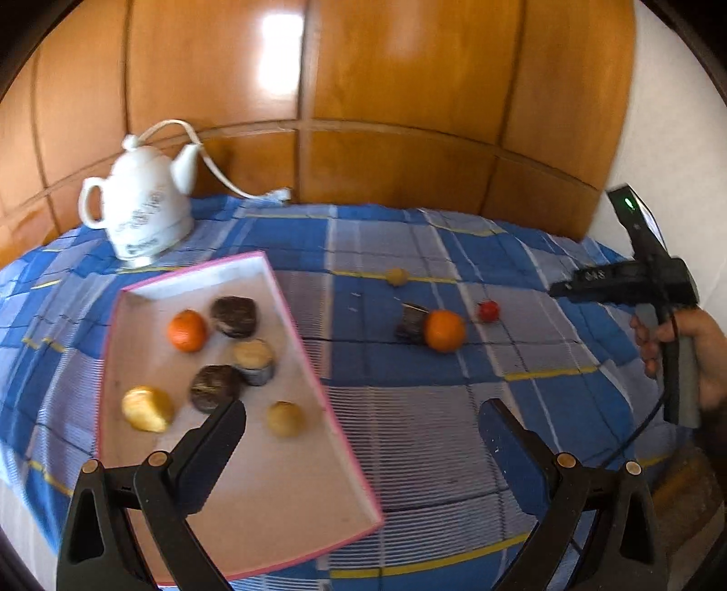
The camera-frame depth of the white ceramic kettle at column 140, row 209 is 11 inches.
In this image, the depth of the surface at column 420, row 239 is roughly 17 inches.
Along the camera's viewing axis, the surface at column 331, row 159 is 18 inches out.
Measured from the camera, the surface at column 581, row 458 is 7 inches away.
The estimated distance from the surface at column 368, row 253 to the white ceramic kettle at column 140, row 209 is 13 inches.
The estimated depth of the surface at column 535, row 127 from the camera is 16 inches.
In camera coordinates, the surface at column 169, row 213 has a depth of 13 inches.
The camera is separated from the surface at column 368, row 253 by 15 inches.
